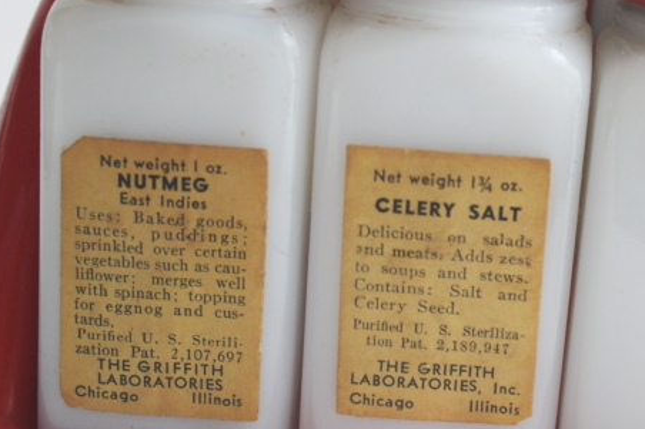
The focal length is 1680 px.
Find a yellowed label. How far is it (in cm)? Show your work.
Position in the image: (161, 277)
Edges: (159, 143), (164, 414)
Apparent size = sqrt((164 - 159)^2 + (414 - 143)^2) = 271 px
Actual size ≈ 4.7 cm
Distance = focal length * actual size / apparent size = 1680 * 4.7 / 271 = 29.1 cm
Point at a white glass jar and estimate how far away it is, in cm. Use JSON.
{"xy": [448, 183], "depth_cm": 28.2}
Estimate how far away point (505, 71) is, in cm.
27.6
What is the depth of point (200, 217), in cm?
28.5
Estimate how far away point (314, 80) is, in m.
0.28
